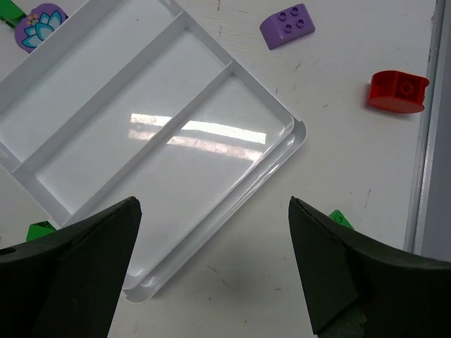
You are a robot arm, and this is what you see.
If you cut the photo vertically between the green lego at (39, 229) and the purple brick at (290, 24), would the purple brick at (290, 24) be on the right-hand piece?
A) no B) yes
B
To push the green lego at (39, 229) toward the purple brick at (290, 24), should I put my hand on the left or right side of the green lego at (39, 229), as seen from the camera?
A) left B) right
A
